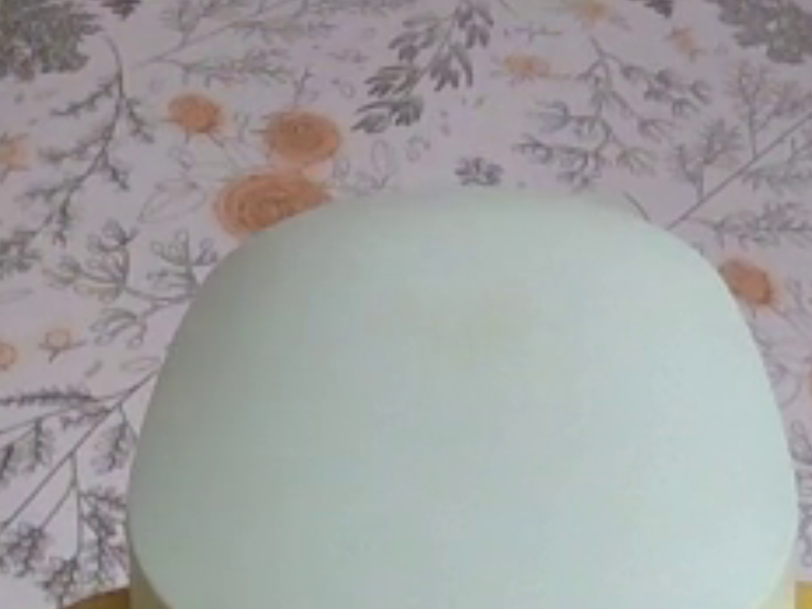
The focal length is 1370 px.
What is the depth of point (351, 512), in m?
0.074
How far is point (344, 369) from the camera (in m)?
0.082
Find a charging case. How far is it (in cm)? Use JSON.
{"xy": [456, 526], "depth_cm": 7.3}
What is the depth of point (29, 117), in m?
0.473
